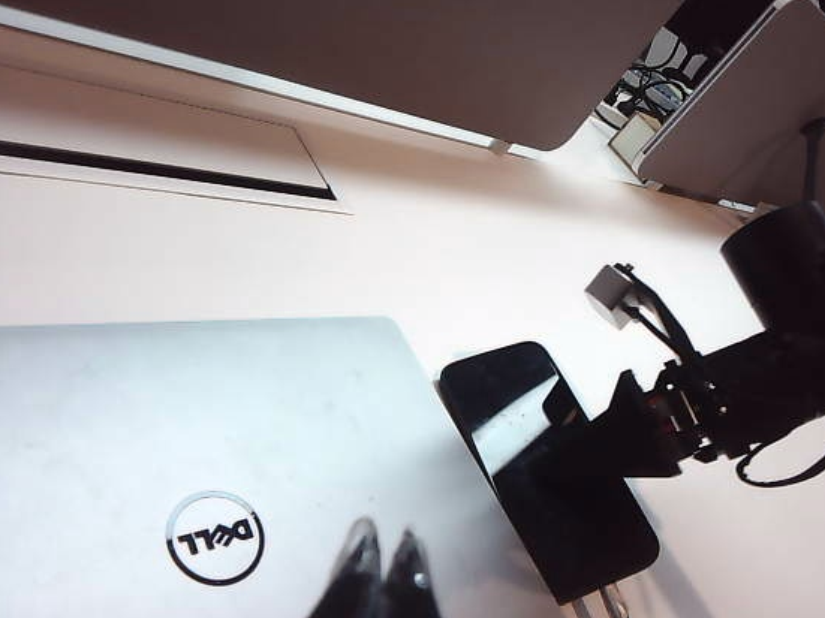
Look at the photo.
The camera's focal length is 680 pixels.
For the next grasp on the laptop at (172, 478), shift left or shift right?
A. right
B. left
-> B. left
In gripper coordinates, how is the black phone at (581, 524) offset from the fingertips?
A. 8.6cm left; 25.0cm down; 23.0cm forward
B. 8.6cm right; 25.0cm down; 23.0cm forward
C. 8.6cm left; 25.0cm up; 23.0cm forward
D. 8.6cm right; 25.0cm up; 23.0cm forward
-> B. 8.6cm right; 25.0cm down; 23.0cm forward
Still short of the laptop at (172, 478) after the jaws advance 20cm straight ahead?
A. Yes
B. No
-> B. No
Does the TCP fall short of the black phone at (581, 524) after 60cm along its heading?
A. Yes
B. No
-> B. No
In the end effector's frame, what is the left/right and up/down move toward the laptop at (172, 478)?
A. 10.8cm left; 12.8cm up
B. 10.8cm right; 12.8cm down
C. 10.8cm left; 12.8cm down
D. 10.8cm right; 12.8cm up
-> C. 10.8cm left; 12.8cm down
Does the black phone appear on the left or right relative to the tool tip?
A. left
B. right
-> B. right
